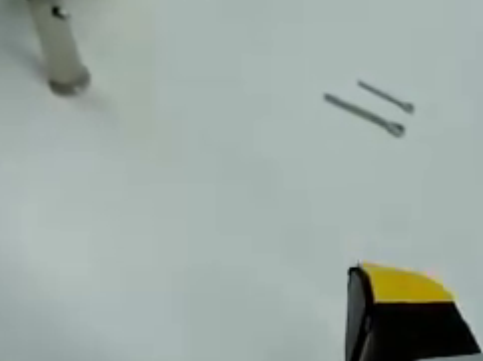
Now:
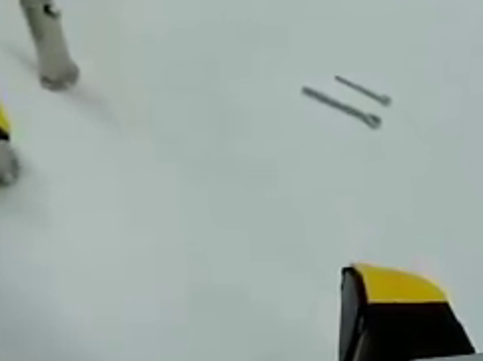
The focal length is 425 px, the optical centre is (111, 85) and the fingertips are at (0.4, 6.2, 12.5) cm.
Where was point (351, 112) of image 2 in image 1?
[374, 120]
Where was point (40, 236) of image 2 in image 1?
[45, 236]
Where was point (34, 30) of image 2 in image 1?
[43, 33]
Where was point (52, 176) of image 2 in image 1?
[59, 179]
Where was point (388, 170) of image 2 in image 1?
[409, 179]
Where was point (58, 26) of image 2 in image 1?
[68, 29]
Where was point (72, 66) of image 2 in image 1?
[83, 71]
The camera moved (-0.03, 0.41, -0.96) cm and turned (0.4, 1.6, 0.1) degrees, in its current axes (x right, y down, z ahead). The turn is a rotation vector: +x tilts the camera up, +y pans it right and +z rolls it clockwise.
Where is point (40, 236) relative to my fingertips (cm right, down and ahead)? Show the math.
Same point in image 1: (45, 236)
Lens distortion: too large to triangulate
Depth by eye: about 19.9 cm
Right of the camera: about -3.5 cm
Down from the camera: about 7.5 cm
From the fingertips = (right, down, depth) - fingertips = (-3.5, 7.5, 19.9) - (0.4, 6.2, 12.5) = (-3.9, 1.3, 7.4) cm
If I closed now, would that point be between the fingertips? no
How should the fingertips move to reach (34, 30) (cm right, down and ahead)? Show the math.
Same point in image 1: (43, 33)
Lens distortion: small
Corrected for the turn = (43, 33) rotated by (-0.4, -1.6, -0.1) degrees = (31, 36)
Shift in y = 36 - 30 = 6 px, too small to triangulate
Depth by eye: about 24.9 cm
Right of the camera = (x - centre x) * depth / focal length = (34 - 111) * 24.9 / 425 = -4.5 cm
Down from the camera = (y - centre y) * depth / focal length = (30 - 85) * 24.9 / 425 = -3.2 cm
From the fingertips = (right, down, depth) - fingertips = (-4.5, -3.2, 24.9) - (0.4, 6.2, 12.5) = (-4.9, -9.4, 12.4) cm
If I closed now, would that point be between the fingertips? no
